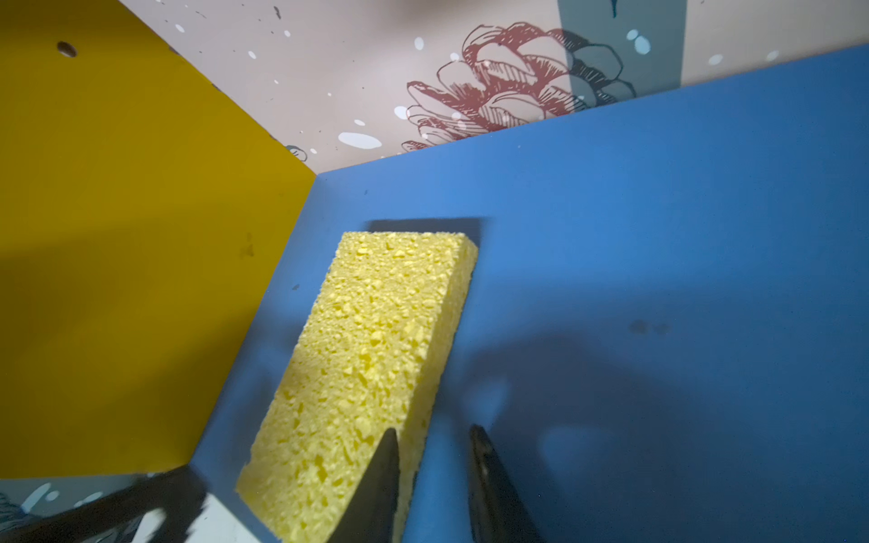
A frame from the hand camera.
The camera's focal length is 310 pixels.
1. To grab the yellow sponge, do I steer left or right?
Left
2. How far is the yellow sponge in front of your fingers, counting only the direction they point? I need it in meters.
0.024m
